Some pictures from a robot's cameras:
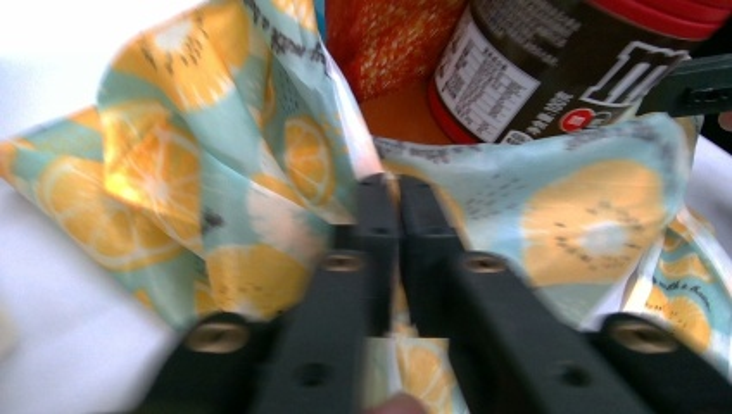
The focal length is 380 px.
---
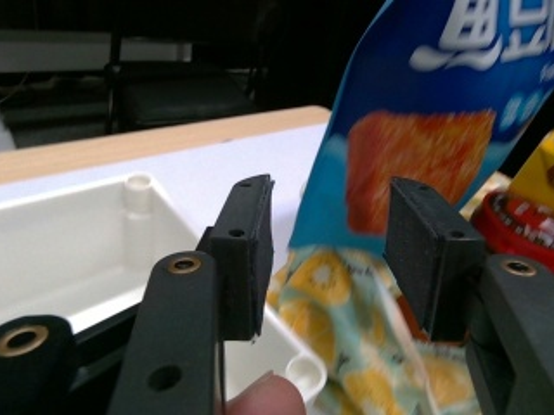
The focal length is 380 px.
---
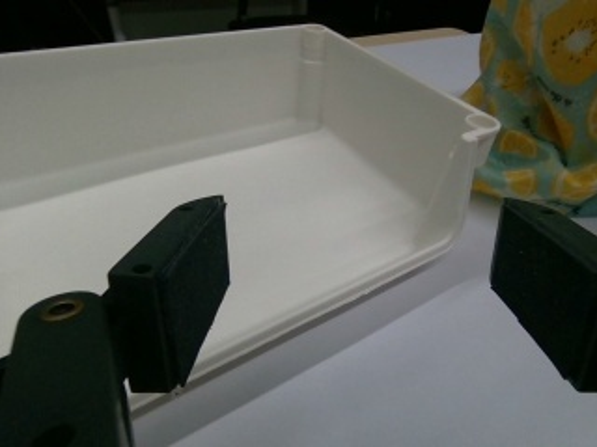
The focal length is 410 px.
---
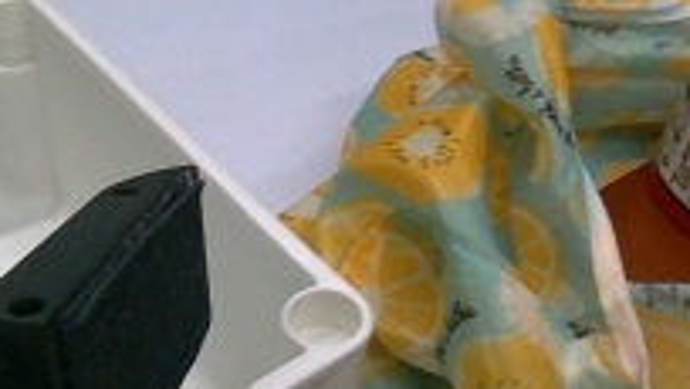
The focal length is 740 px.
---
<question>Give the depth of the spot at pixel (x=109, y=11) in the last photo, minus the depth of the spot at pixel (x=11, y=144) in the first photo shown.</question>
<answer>294 millimeters</answer>
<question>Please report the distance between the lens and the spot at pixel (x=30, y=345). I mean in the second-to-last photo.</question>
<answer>roughly 64 millimeters</answer>
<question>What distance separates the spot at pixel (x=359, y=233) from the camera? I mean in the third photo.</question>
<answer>roughly 260 millimeters</answer>
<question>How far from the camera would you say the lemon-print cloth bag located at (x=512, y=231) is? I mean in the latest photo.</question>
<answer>roughly 202 millimeters</answer>
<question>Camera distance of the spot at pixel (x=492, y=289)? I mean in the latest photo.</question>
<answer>roughly 182 millimeters</answer>
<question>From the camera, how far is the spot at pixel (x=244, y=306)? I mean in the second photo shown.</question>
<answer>roughly 79 millimeters</answer>
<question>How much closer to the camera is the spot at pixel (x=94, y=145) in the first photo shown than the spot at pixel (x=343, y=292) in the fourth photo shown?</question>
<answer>33 millimeters</answer>
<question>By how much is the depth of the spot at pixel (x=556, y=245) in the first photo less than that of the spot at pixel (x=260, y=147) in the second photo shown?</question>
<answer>393 millimeters</answer>
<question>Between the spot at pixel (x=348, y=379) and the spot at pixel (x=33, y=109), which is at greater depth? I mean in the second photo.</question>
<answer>the spot at pixel (x=33, y=109)</answer>
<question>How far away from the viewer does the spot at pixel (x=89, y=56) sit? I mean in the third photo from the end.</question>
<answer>roughly 1534 millimeters</answer>
